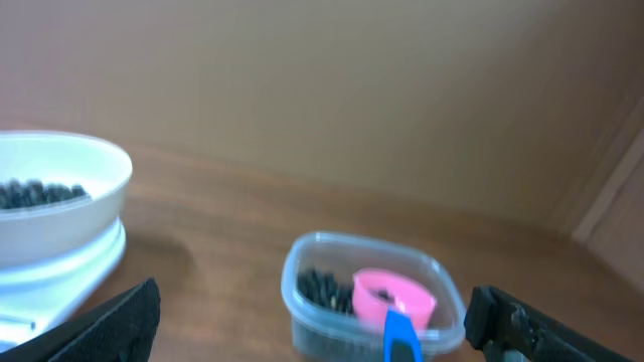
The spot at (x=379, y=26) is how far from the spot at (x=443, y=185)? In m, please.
approximately 0.319 m
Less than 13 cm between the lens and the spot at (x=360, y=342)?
no
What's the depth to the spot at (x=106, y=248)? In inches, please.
approximately 12.4 in
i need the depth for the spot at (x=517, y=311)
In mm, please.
approximately 76 mm
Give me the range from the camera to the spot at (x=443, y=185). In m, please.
approximately 0.641 m
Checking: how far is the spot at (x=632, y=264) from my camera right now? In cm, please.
approximately 55.3 cm
